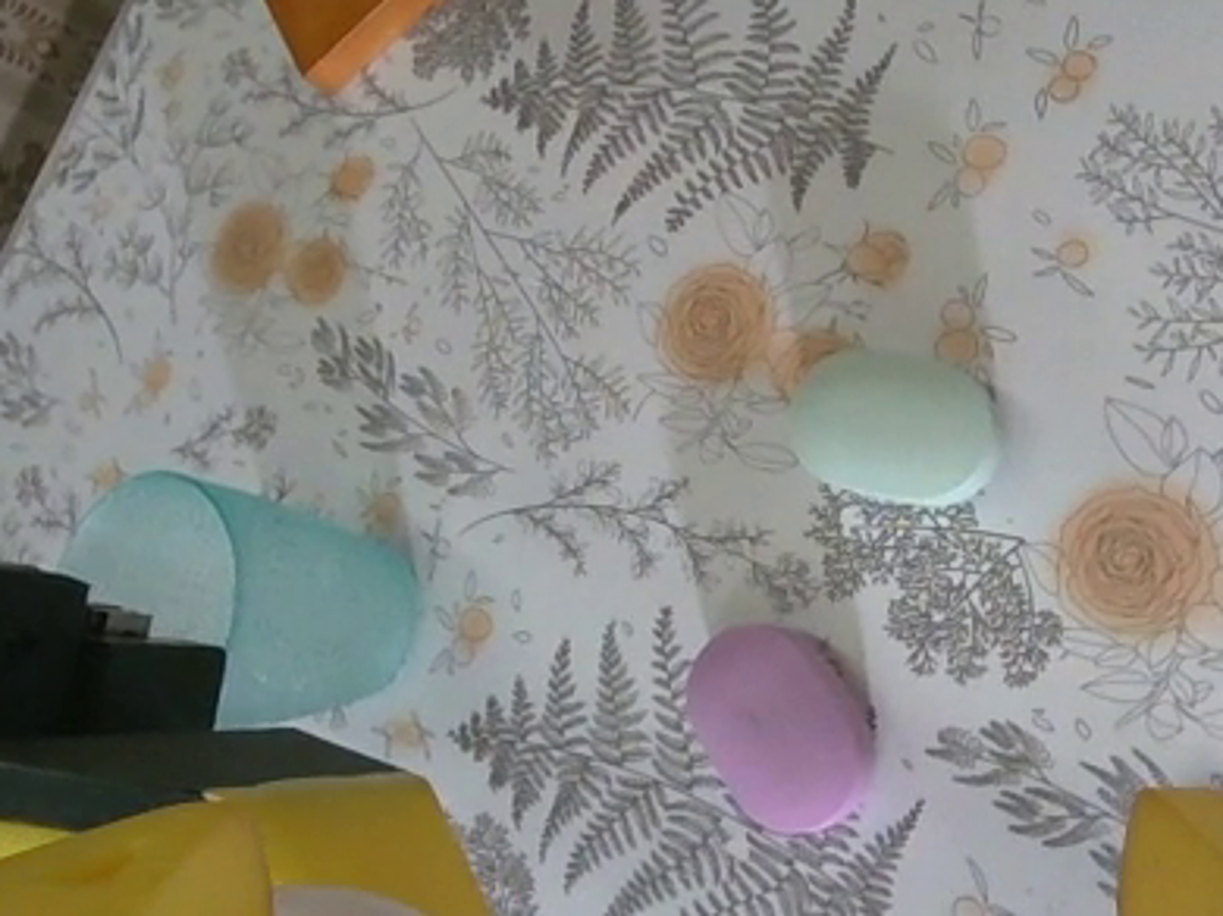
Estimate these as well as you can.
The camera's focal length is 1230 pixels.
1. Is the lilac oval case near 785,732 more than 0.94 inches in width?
Yes
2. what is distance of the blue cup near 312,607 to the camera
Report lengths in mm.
362 millimeters
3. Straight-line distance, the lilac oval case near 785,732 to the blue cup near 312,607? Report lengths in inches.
5.7 inches
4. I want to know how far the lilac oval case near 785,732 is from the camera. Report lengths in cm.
33.2 centimeters
